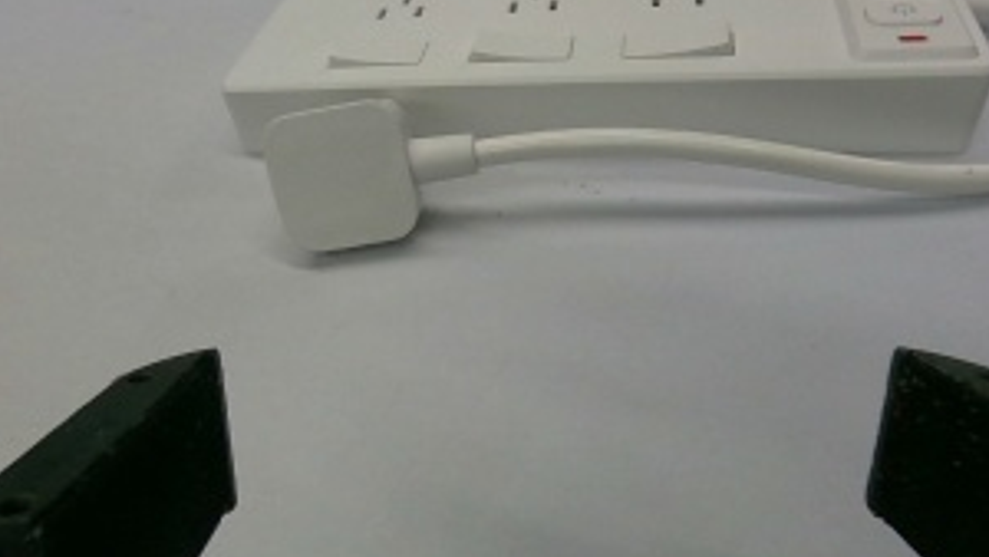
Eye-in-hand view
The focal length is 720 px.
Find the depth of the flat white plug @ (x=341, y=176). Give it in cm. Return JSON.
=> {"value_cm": 18.2}
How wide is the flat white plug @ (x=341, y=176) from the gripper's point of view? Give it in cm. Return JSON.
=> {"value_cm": 3.6}
